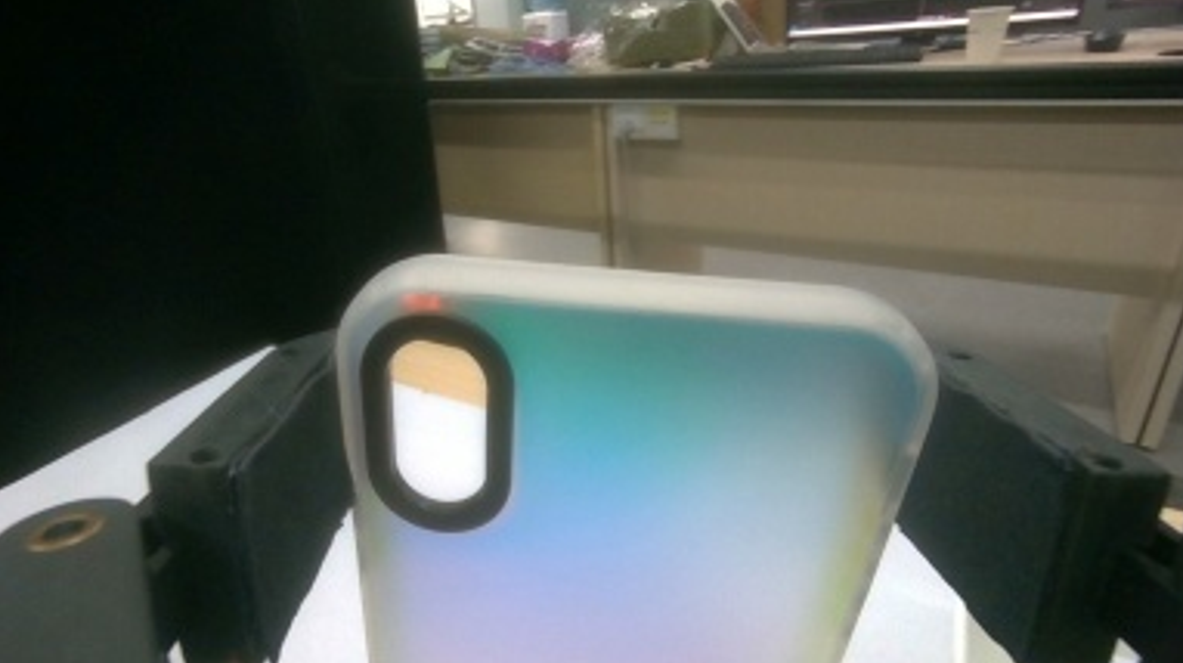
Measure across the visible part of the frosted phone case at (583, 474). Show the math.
Physical span ≈ 6.7 cm
Edge pixels: (354, 474), (908, 474)
Apparent span = 908 - 354 = 554 px
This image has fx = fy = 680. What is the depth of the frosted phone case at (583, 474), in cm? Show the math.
Depth = focal length * physical span / apparent span = 680 * 6.7 / 554 = 8.2 cm
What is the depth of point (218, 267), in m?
1.330
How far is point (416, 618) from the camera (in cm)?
9.2
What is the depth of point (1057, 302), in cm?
191.4
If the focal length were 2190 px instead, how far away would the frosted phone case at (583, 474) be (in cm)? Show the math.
Depth = focal length * physical span / apparent span = 2190 * 6.7 / 554 = 26.5 cm
